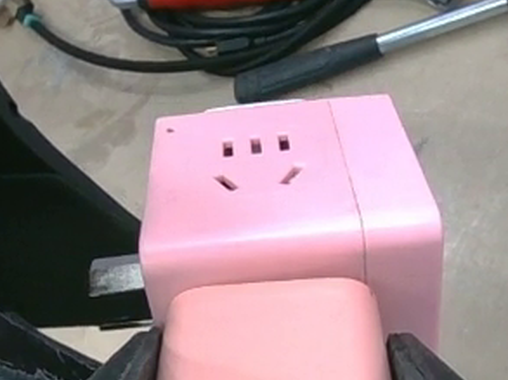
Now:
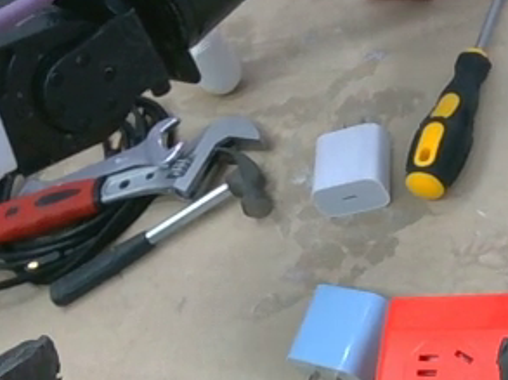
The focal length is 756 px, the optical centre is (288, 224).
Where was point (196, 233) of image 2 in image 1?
[443, 52]
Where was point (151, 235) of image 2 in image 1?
[384, 41]
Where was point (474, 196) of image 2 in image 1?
out of view
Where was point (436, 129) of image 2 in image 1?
out of view
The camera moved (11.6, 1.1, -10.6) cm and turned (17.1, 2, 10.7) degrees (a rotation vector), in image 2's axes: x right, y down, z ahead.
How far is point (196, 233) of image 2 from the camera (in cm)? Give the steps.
In image 1: (443, 52)
Lens distortion: small
Without the rotation = (443, 52) rotated by (-17.1, -2, -10.7) degrees = (399, 257)
Disparity in x = 399 - 196 = 203 px
Pixels from centre = 399 - 288 = 111 px
Depth = (focal length * move right - pixels from centre * move ahead) / disparity = (756 * 11.6 - 111 * (-10.6)) / 203 = (8769.6 - (-1176.6)) / 203 = 9946.2 / 203 = 49.0 cm
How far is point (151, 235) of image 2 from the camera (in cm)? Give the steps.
In image 1: (384, 41)
Lens distortion: small
Without the rotation = (384, 41) rotated by (-17.1, -2, -10.7) degrees = (341, 257)
Disparity in x = 341 - 151 = 190 px
Pixels from centre = 341 - 288 = 53 px
Depth = (focal length * move right - pixels from centre * move ahead) / disparity = (756 * 11.6 - 53 * (-10.6)) / 190 = (8769.6 - (-561.8)) / 190 = 9331.4 / 190 = 49.1 cm
